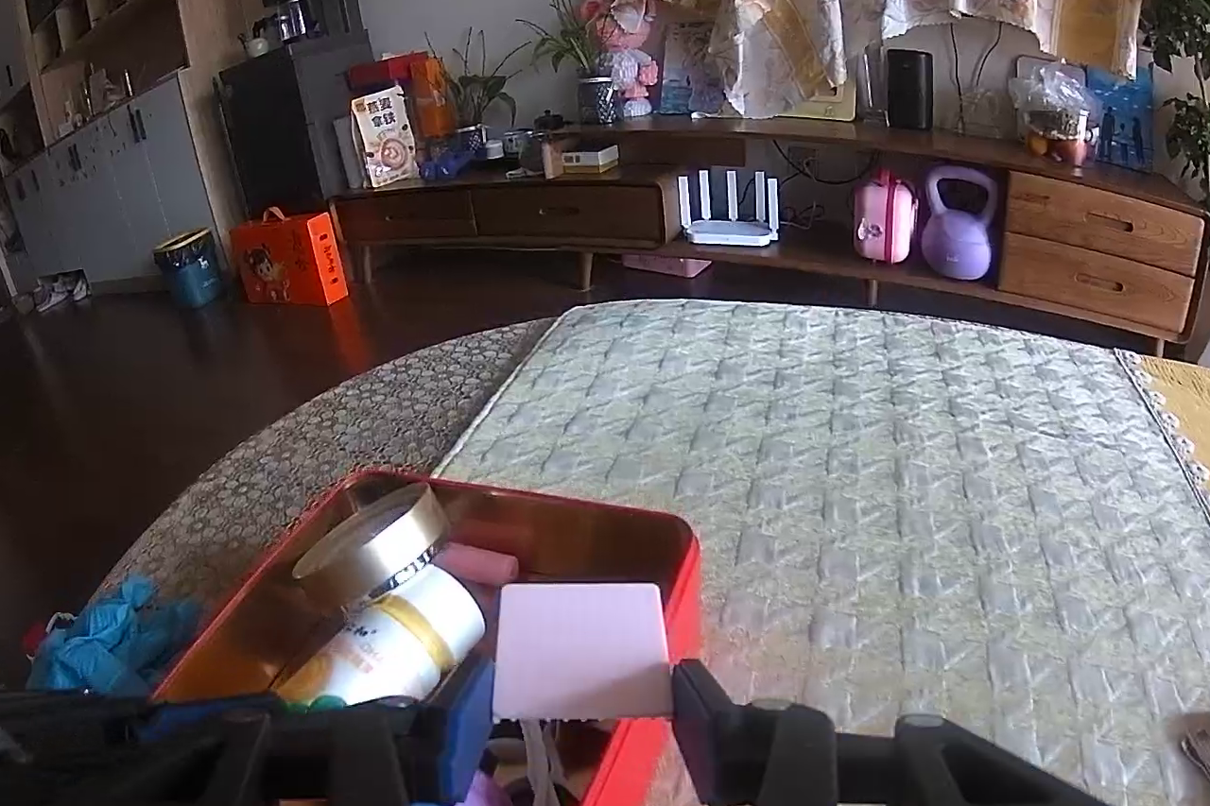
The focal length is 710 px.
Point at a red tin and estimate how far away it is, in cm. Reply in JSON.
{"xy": [682, 581], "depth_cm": 26.1}
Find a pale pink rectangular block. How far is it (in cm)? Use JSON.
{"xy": [580, 649], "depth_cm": 14.6}
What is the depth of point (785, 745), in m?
0.08
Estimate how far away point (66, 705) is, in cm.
15.6
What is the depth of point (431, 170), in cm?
190.1
